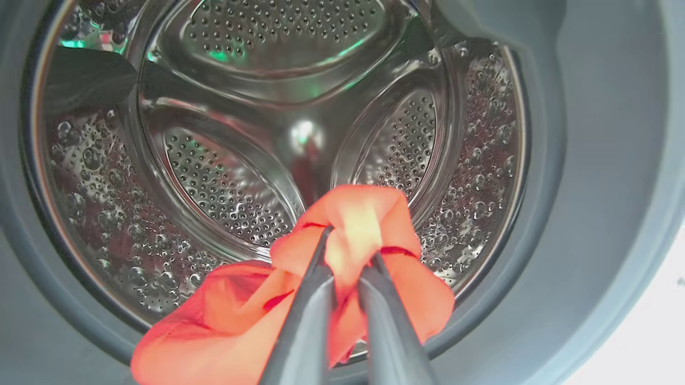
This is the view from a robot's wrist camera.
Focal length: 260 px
- the point at (x=135, y=115) depth (from camera) (inches): 13
- estimated depth of the point at (x=132, y=93) (inches): 12
- range to the point at (x=117, y=108) (inches): 12
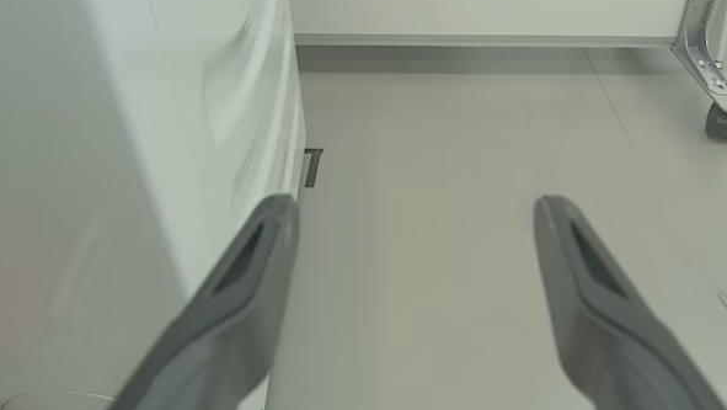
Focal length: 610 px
- the caster located at (x=725, y=123) depth (from camera) (inches): 30
- estimated depth of the point at (x=342, y=113) (inches): 33
- range to the point at (x=655, y=337) (inches): 3
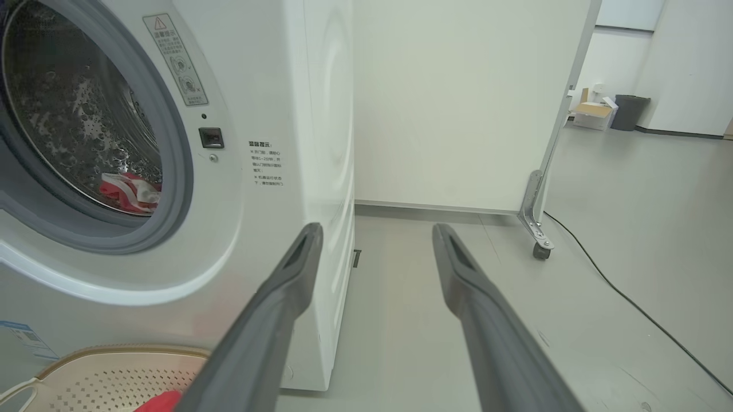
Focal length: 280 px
- the bin located at (x=627, y=111) depth (from camera) (inches): 88
- estimated depth of the point at (x=598, y=173) (inches): 56
- range to the point at (x=374, y=199) (inches): 37
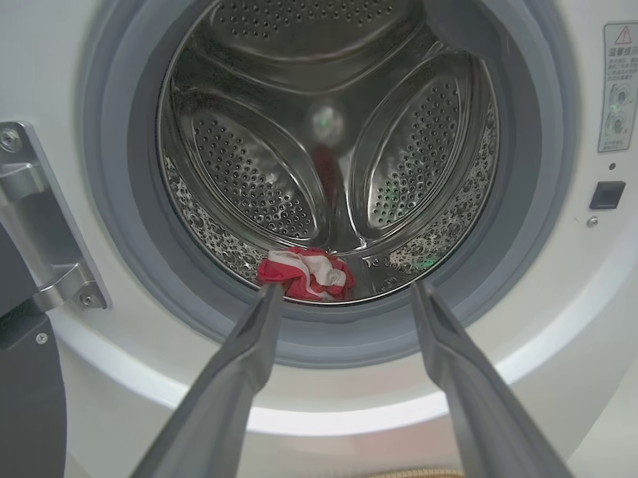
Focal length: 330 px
- the steel drum located at (x=327, y=152) depth (from camera) (inches): 20
- estimated depth of the point at (x=456, y=283) (inches): 11
- range to the point at (x=461, y=260) (inches): 11
